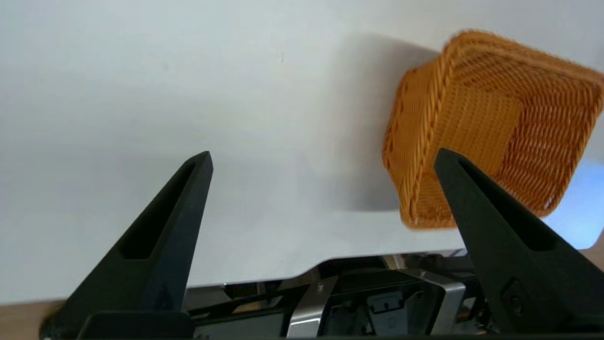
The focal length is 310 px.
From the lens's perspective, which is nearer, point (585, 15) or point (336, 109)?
point (336, 109)

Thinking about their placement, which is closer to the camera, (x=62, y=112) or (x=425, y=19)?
(x=62, y=112)

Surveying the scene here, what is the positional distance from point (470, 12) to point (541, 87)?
129mm

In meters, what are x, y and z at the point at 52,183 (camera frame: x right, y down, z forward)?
(-0.204, 0.011, 0.253)

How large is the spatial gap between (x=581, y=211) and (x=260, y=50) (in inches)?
30.51

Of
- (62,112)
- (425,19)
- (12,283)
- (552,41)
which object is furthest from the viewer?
(552,41)

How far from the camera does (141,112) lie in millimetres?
263

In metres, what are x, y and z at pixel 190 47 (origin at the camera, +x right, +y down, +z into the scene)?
(-0.094, -0.104, 0.263)

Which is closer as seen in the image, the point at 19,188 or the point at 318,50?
the point at 19,188

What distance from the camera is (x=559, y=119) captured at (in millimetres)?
401

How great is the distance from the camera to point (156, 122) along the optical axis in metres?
0.270

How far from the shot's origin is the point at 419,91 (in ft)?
1.017

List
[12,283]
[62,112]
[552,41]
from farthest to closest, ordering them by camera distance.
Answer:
[552,41], [12,283], [62,112]

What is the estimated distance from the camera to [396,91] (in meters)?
0.363

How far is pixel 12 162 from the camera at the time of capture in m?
0.238

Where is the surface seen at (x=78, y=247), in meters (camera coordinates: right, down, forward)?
(-0.200, 0.069, 0.275)

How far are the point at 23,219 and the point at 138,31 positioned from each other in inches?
7.04

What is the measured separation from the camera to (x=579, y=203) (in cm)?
64.7

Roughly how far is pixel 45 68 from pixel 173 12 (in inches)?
4.03

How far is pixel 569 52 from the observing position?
0.471 metres

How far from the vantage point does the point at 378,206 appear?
0.409 metres

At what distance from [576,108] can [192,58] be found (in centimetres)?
45.1

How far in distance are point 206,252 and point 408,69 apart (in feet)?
1.005
